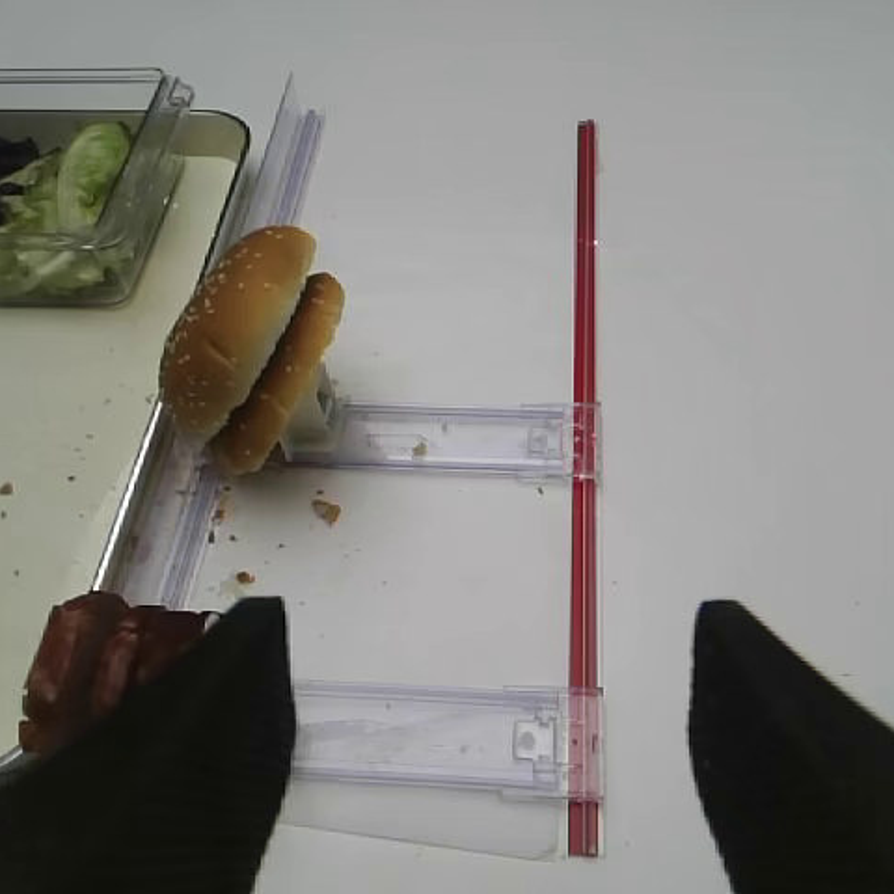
Please find the distance between the sesame bun at x=224, y=336 and the gripper's fingertips. (in millimetres) No need to be exact. Leave out the unit. 230
